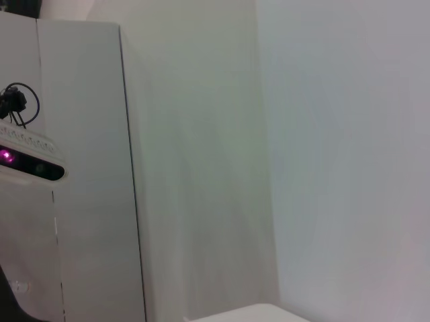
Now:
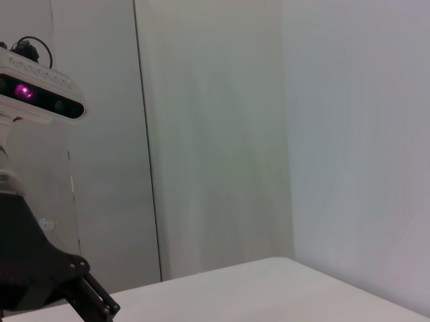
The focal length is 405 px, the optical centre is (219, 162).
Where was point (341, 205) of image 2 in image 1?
[322, 251]
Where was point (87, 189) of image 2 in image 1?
[71, 233]
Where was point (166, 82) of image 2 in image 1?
[153, 126]
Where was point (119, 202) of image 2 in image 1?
[104, 245]
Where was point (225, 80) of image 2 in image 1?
[209, 124]
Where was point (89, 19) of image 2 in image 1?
[77, 65]
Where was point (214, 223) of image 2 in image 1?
[200, 267]
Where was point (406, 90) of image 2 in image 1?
[377, 141]
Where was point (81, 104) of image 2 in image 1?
[62, 168]
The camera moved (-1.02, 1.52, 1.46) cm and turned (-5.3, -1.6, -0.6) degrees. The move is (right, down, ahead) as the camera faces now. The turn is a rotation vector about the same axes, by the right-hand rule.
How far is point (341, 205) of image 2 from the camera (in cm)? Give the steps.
In image 1: (322, 251)
Lens distortion: small
Corrected for the turn = (322, 251) rotated by (5.3, 1.6, 0.6) degrees = (332, 214)
Disparity in x = 332 - 341 = -9 px, too small to triangulate
Depth by eye ≈ 62.7 cm
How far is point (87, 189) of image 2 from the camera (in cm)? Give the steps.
In image 1: (71, 233)
Lens distortion: small
Corrected for the turn = (71, 233) rotated by (5.3, 1.6, 0.6) degrees = (85, 193)
Disparity in y = 193 - 189 = 4 px, too small to triangulate
Depth by eye ≈ 163.7 cm
